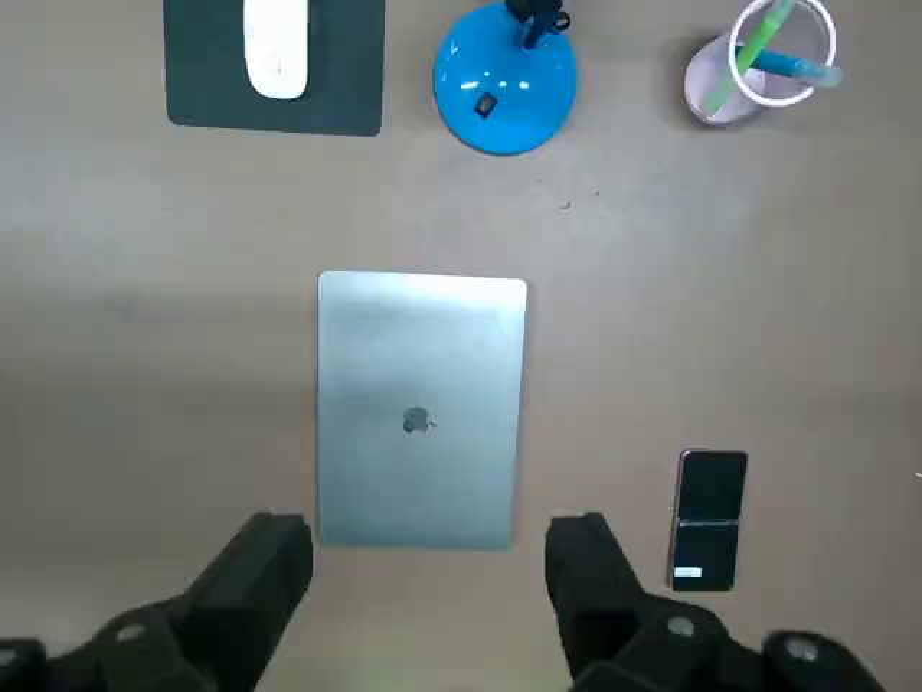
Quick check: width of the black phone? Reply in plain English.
Width-wise, the black phone comes in at 7.5 cm.
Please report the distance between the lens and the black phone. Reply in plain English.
The black phone appears at a camera distance of 62.5 cm.
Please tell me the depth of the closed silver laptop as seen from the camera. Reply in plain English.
By my estimate, the closed silver laptop is 59.7 cm from the camera.
